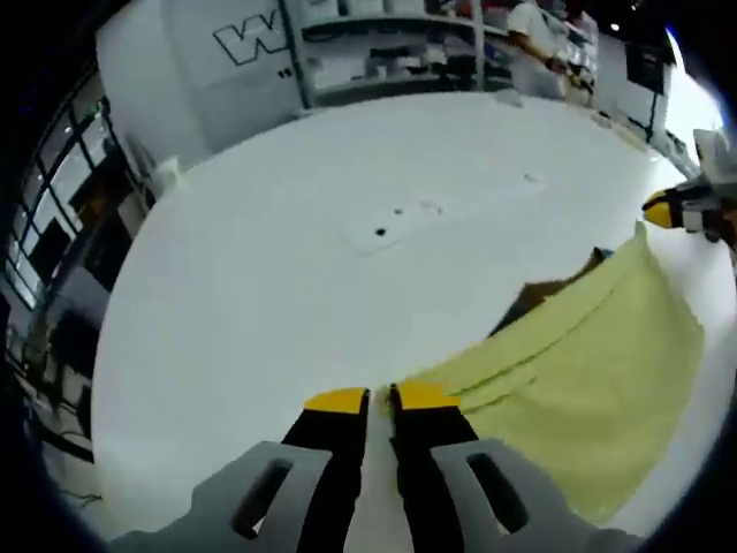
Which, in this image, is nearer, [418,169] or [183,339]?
[183,339]

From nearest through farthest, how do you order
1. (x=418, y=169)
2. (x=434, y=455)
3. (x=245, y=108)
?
(x=434, y=455), (x=418, y=169), (x=245, y=108)

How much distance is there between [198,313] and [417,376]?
216mm

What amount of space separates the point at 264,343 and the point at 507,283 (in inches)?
7.90

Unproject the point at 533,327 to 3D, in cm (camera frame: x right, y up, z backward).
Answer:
(11.0, -3.6, -13.9)

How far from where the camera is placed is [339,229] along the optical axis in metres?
0.241

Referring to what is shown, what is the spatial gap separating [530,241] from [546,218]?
0.055 metres

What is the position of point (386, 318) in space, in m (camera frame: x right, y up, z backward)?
(0.009, -0.031, -0.175)

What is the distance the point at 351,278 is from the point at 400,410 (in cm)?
13.0

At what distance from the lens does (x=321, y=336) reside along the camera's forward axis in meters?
0.172

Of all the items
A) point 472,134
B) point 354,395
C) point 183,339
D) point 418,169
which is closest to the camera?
point 354,395

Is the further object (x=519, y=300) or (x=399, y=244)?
(x=399, y=244)

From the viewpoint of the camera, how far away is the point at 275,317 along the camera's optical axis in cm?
18.8

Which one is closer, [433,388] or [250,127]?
[433,388]

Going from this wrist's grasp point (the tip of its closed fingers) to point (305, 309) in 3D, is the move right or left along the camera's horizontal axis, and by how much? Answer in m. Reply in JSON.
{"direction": "left", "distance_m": 0.052}

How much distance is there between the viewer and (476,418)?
11.5 cm

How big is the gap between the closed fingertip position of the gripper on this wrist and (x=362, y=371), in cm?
3.2

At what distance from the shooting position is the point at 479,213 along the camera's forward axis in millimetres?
233

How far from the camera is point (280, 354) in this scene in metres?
0.167

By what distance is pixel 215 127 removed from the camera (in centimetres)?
78.4

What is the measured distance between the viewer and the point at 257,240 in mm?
253

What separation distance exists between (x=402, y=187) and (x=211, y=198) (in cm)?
33.9

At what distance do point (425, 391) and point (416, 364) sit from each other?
0.054 meters

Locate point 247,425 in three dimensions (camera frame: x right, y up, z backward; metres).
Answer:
(-0.091, -0.107, -0.133)

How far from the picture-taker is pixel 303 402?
0.470 feet

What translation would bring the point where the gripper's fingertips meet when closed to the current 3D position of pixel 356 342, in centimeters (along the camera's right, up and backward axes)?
(-1.0, 0.3, -4.2)

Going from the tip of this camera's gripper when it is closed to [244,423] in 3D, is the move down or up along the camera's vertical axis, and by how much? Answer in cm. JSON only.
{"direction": "down", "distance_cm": 5.6}
